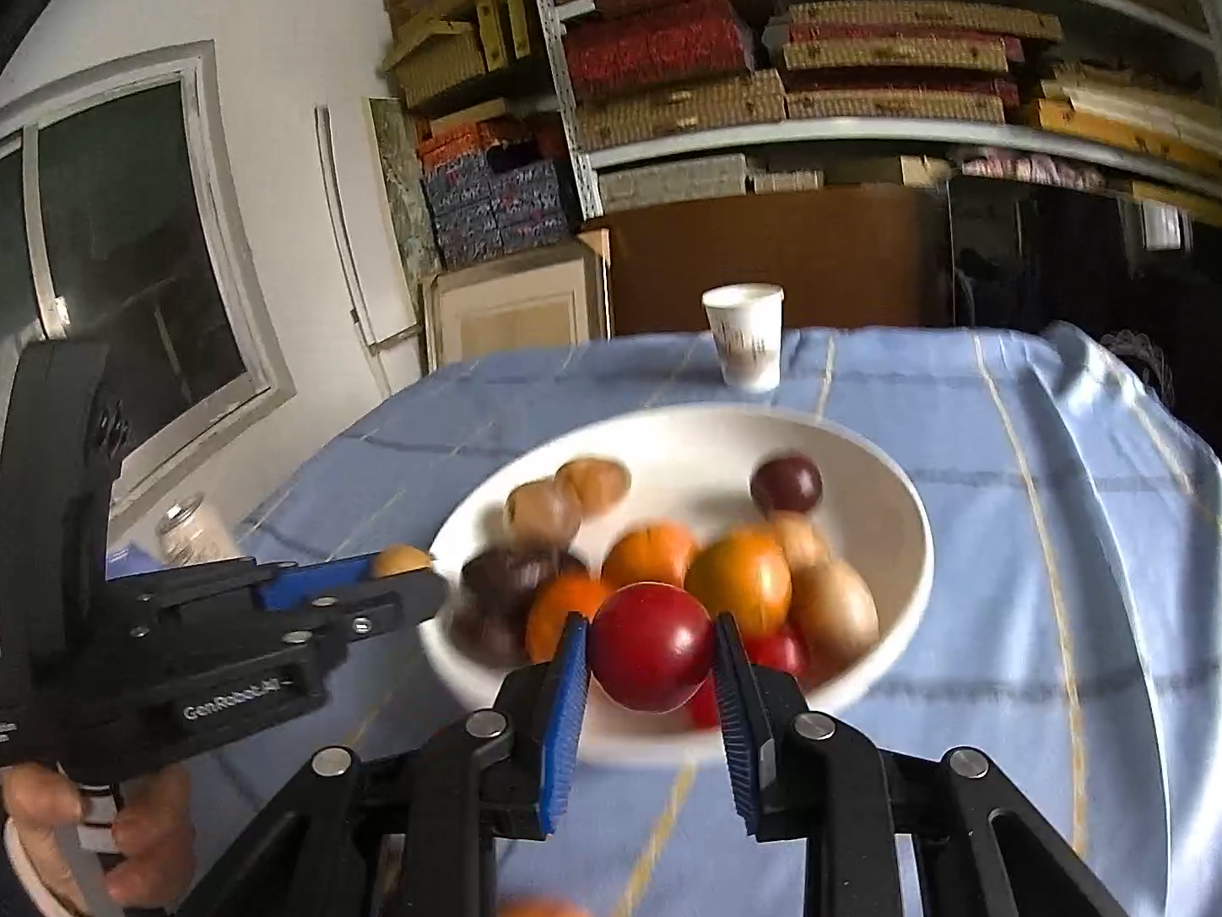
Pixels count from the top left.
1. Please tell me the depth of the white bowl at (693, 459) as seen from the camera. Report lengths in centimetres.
34.6 centimetres
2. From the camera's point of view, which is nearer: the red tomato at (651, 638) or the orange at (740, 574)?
The red tomato
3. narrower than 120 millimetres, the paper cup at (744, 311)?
Yes
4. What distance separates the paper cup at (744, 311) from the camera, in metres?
0.417 metres
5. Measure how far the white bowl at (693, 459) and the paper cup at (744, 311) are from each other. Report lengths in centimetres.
15.9 centimetres
